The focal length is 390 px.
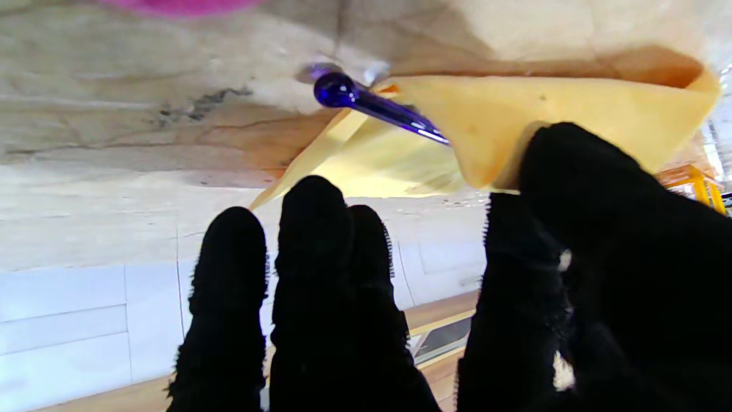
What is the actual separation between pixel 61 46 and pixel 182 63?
21 millimetres

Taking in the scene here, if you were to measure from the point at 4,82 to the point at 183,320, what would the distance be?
1.280 ft

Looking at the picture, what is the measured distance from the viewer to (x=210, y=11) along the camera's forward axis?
0.064m

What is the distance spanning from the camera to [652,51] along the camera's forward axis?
0.359ft

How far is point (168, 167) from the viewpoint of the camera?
0.148 metres

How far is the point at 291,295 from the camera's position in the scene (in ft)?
0.313

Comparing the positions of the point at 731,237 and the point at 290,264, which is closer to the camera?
the point at 731,237

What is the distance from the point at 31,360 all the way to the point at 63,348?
22 millimetres

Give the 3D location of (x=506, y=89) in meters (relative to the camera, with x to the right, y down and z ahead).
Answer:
(0.036, -0.030, 0.098)

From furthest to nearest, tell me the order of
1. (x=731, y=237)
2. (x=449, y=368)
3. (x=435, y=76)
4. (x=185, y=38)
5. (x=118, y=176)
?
(x=449, y=368) → (x=118, y=176) → (x=435, y=76) → (x=185, y=38) → (x=731, y=237)

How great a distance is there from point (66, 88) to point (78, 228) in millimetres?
166

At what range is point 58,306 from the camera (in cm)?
36.5

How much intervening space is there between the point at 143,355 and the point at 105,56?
0.398 m

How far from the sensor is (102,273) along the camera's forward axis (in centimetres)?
39.2

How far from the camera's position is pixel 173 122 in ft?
0.373

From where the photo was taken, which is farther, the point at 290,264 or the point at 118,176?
the point at 118,176

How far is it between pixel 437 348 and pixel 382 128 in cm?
58.2

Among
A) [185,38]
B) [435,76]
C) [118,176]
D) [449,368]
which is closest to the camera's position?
[185,38]

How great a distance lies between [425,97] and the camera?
0.104 metres

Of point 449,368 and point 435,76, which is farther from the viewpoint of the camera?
point 449,368

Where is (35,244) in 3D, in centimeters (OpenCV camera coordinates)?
(-20.0, 2.3, 24.3)

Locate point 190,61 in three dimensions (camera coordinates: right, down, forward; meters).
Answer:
(-0.039, -0.032, 0.087)

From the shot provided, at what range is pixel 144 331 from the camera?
402 mm
